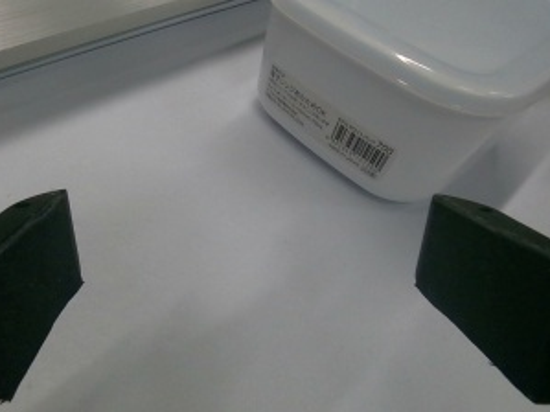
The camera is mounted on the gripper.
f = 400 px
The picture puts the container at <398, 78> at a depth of 5.4 inches.
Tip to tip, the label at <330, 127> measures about 2.6 inches.
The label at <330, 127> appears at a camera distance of 6.8 inches.
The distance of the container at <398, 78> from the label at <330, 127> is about 1.6 inches.
